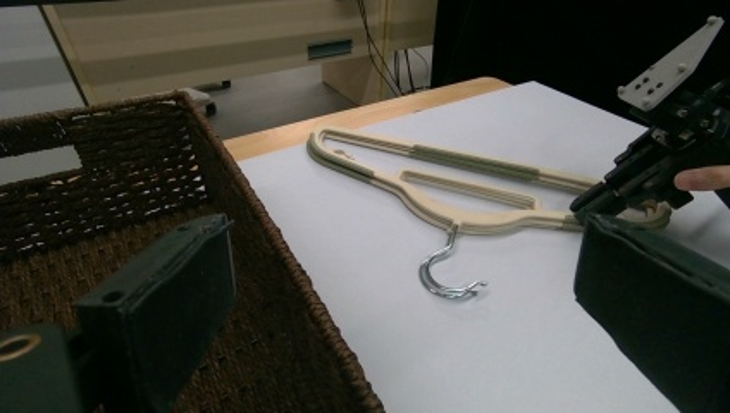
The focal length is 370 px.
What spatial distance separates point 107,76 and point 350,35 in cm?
91.3

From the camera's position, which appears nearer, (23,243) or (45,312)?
(45,312)

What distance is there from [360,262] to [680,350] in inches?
10.79

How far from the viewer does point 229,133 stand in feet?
5.52

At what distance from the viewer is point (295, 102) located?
1965 millimetres

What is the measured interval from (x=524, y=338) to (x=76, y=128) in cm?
38.1

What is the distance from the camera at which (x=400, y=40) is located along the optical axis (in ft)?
5.60

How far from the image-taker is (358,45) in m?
1.63

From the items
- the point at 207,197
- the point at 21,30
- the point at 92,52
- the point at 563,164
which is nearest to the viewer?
the point at 207,197

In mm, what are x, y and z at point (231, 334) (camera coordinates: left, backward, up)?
(95, -267, -93)

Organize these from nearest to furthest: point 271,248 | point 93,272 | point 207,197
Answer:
point 271,248 → point 93,272 → point 207,197

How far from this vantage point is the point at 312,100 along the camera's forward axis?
6.514 ft

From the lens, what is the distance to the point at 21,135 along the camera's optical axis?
274 mm

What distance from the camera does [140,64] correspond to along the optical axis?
4.029 ft

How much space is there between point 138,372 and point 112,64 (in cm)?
144.5

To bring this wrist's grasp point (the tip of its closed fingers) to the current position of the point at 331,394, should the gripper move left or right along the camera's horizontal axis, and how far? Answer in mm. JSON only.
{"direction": "left", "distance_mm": 26}

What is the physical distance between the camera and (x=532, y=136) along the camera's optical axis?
53.2 cm

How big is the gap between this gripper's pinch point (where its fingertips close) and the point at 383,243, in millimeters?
241

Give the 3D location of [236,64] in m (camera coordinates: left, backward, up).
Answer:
(0.480, -1.398, 0.530)

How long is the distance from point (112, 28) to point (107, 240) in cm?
112.4

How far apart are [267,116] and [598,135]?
155.4 centimetres

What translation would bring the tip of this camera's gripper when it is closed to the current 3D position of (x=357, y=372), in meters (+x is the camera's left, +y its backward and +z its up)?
(0.013, -0.021, -0.053)

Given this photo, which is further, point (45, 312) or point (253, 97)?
point (253, 97)

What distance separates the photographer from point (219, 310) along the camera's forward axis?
0.08 m

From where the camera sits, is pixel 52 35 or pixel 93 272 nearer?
pixel 93 272

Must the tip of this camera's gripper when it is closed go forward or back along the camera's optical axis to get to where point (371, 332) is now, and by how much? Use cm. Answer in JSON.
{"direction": "forward", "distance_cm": 16.6}

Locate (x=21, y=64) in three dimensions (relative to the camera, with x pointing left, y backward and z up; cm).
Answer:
(95.1, -102.9, 39.0)
